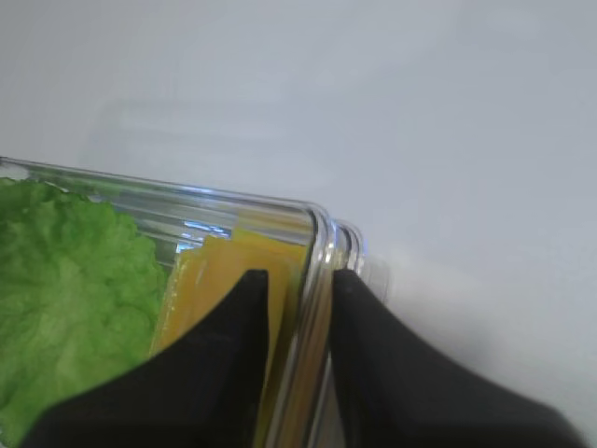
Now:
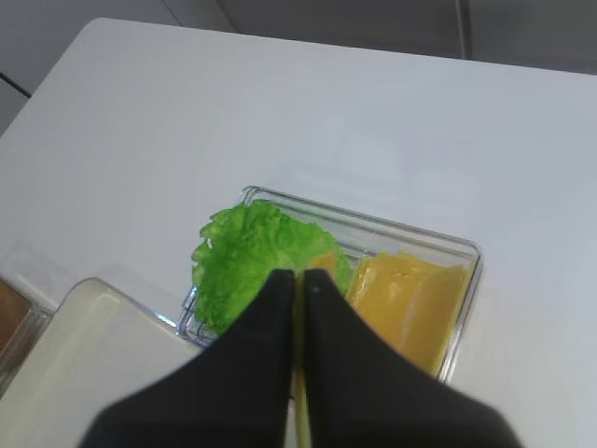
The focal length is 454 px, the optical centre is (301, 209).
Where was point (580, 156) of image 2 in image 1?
out of view
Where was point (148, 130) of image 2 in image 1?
out of view
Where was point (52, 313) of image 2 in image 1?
out of view
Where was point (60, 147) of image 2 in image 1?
out of view
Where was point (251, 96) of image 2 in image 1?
[70, 19]
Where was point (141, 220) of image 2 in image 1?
out of view
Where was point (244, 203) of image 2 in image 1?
out of view
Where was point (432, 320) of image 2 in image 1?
hidden
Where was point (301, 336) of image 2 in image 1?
on the gripper
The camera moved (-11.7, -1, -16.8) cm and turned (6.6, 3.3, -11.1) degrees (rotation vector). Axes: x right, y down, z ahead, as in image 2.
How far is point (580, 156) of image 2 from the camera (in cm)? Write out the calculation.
In image 1: out of view, so can't triangulate
Depth ≈ 36.6 cm
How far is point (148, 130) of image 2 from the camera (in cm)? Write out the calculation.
In image 1: out of view, so can't triangulate
Depth ≈ 58.4 cm
